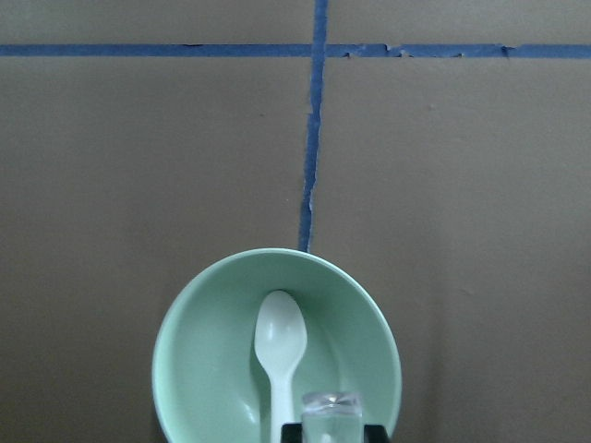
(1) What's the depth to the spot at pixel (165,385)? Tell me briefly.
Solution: Close to 24.2 centimeters.
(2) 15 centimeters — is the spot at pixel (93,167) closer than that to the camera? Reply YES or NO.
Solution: NO.
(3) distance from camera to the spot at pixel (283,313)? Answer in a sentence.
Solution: The spot at pixel (283,313) sits about 27.6 centimeters away.
